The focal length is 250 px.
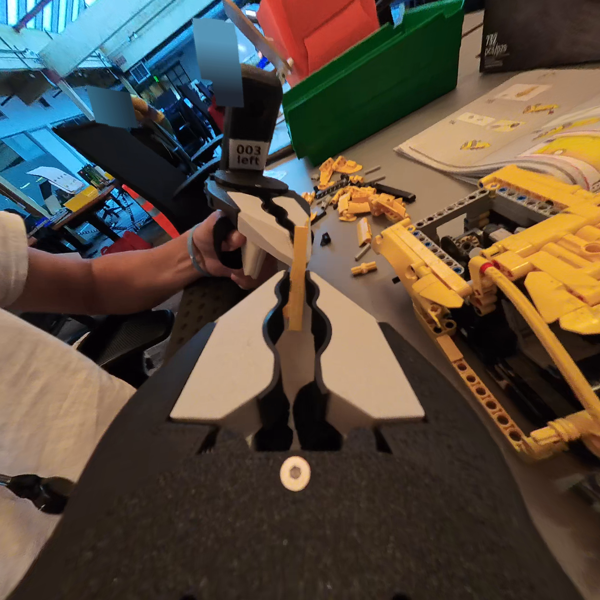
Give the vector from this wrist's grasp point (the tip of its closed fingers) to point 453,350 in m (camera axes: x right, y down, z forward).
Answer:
(0.097, 0.047, 0.005)

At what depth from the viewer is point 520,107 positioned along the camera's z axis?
0.299 meters

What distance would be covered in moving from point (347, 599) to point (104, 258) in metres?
0.455

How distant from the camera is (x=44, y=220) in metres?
3.401

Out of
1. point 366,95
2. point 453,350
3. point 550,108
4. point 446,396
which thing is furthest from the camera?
point 366,95

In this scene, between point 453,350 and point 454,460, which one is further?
point 453,350

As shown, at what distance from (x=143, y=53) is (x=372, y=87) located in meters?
7.087

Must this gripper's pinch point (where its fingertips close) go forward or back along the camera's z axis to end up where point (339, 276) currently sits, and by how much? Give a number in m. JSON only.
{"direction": "forward", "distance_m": 0.112}

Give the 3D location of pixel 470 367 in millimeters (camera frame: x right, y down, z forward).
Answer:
(108, 42, 159)

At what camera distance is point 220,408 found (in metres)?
0.065

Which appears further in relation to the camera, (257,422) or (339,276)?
(339,276)

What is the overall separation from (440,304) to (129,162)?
4.089 feet

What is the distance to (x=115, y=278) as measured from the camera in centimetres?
35.8

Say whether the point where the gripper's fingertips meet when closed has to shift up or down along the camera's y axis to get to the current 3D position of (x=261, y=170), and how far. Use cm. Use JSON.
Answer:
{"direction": "up", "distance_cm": 12.5}

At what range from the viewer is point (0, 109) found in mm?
4460

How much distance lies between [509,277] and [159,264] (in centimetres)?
36.7

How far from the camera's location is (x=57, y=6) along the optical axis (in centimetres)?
425.7

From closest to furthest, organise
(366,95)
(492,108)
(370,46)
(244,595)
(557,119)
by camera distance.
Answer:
(244,595) < (557,119) < (492,108) < (366,95) < (370,46)

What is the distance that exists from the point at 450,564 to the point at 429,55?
1.831 ft

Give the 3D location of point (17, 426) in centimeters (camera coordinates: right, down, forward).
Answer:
(-23.3, 10.4, 20.7)

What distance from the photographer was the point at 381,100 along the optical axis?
41.4cm

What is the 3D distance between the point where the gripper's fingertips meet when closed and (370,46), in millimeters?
632

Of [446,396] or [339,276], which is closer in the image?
[446,396]

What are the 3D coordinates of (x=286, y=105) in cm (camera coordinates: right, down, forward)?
(-3.0, -44.0, 57.0)

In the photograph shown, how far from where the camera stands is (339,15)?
0.737 m

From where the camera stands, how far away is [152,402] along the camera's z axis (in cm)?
6.7

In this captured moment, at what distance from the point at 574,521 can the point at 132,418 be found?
0.175 metres
